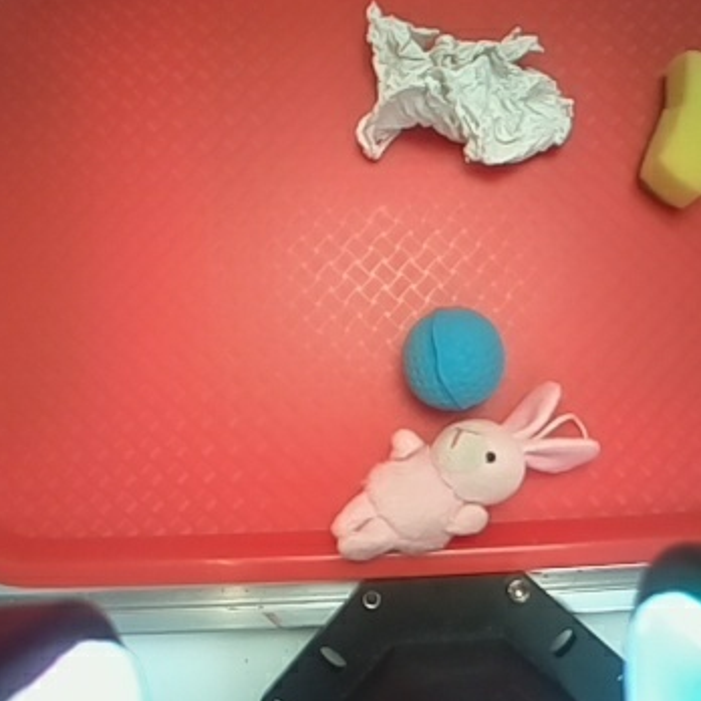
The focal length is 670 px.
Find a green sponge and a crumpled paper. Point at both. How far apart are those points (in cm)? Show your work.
Green sponge: at (697, 127), depth ~ 26.7 cm
Crumpled paper: at (456, 95), depth ~ 26.5 cm
Offset in the image plane ~ 10.1 cm
Depth offset = 26.7 - 26.5 = 0.2 cm
Distance = sqrt(offset in the image plane**2 + depth offset**2) = sqrt(10.1**2 + 0.2**2) = 10.1 cm
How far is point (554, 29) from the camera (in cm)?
29.6
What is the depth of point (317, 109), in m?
0.291
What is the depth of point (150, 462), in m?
0.280
